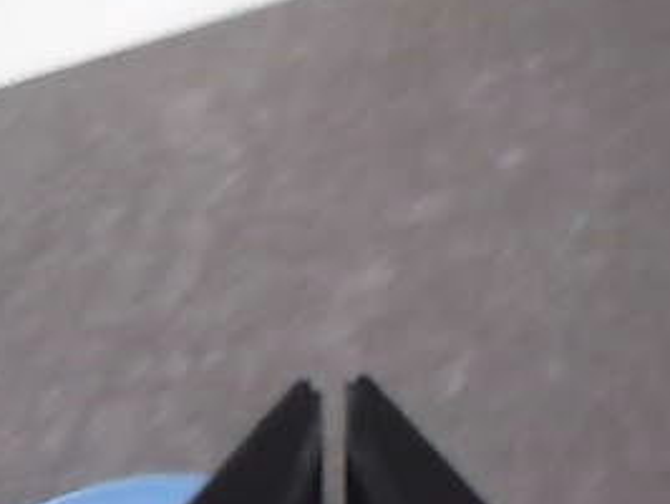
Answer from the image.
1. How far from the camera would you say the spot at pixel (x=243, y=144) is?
613 mm or so.
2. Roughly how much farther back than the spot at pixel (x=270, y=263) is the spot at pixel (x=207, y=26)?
262 mm.
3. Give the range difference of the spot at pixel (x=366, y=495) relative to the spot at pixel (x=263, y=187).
Approximately -468 mm.
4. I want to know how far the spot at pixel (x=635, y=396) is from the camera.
374 mm.
